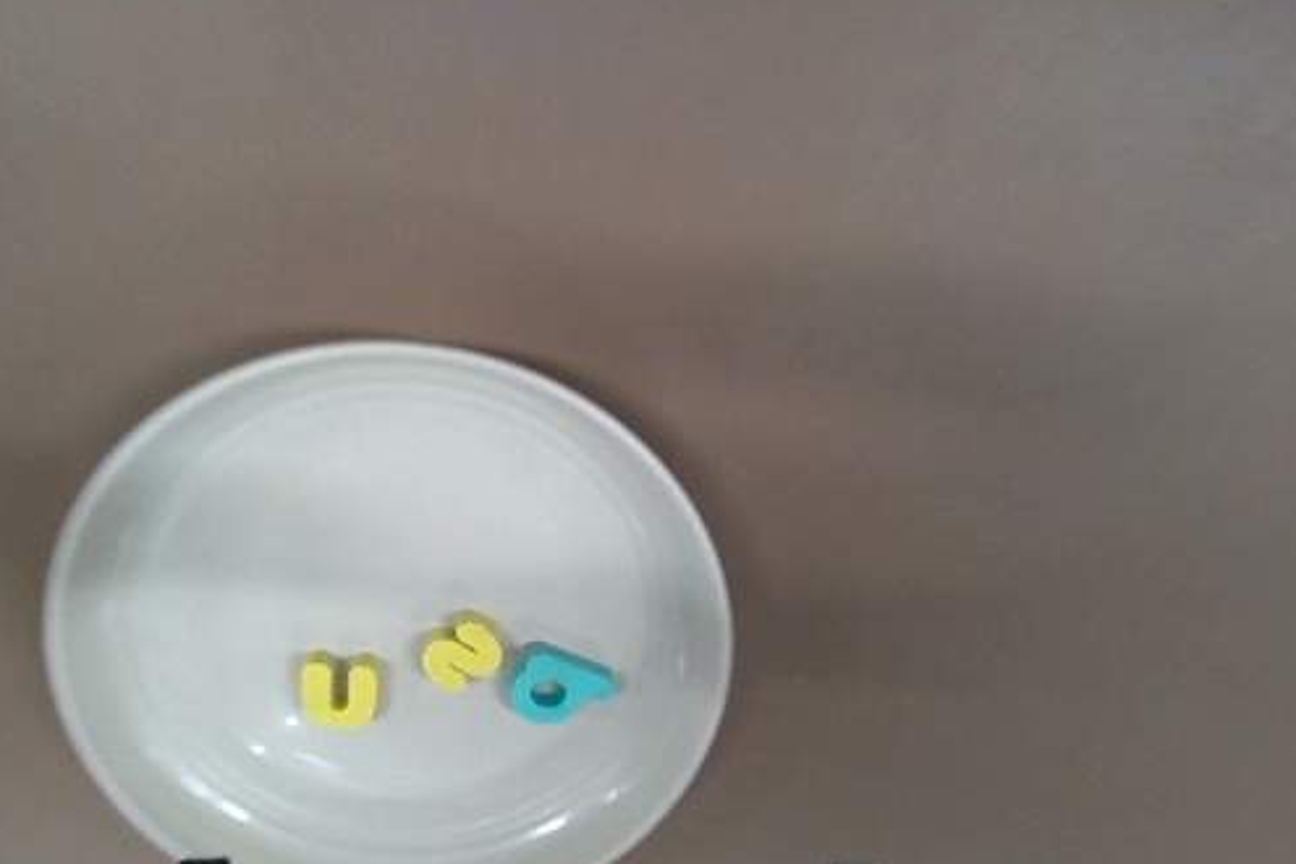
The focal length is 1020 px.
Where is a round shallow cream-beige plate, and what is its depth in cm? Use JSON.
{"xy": [391, 632], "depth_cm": 31.9}
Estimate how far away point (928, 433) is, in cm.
31.1
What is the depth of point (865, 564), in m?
0.327
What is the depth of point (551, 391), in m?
0.271
